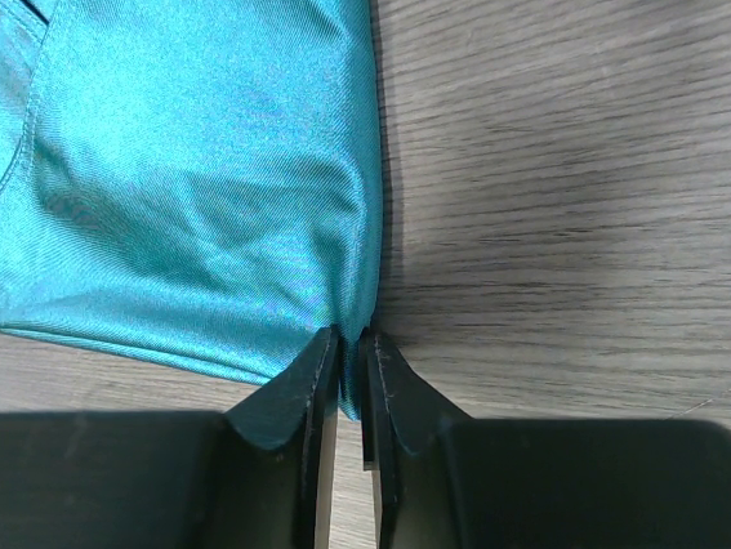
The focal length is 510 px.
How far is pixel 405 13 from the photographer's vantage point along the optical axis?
11.1 cm

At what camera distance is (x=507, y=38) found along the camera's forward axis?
10.4 cm

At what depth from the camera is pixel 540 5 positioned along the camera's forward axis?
0.099 metres

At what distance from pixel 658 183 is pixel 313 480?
87 millimetres

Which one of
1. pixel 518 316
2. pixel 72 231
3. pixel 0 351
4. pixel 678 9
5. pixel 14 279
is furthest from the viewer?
pixel 0 351

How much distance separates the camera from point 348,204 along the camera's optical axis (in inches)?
5.14

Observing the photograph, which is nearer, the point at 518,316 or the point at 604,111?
the point at 604,111

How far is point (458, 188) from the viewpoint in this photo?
0.121m

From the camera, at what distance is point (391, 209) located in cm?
13.2

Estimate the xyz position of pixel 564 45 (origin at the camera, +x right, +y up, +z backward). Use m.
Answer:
(0.039, 0.045, -0.099)

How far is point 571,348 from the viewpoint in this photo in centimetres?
12.2

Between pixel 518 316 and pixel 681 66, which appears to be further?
pixel 518 316

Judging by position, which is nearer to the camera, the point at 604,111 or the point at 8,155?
the point at 604,111

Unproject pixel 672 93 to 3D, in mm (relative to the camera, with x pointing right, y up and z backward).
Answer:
(57, 34, -94)

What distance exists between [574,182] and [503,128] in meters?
0.019

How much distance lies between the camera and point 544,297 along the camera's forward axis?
121 mm

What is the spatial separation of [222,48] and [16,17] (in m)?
0.087

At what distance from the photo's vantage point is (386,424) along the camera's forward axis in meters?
0.080

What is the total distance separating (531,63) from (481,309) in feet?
0.193

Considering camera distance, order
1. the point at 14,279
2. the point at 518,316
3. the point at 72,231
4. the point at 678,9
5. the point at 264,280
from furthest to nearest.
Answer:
1. the point at 14,279
2. the point at 72,231
3. the point at 264,280
4. the point at 518,316
5. the point at 678,9

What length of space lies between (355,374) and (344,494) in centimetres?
7.1

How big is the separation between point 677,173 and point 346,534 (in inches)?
6.76

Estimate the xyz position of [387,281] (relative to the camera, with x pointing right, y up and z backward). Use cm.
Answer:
(0.6, -0.2, -14.1)
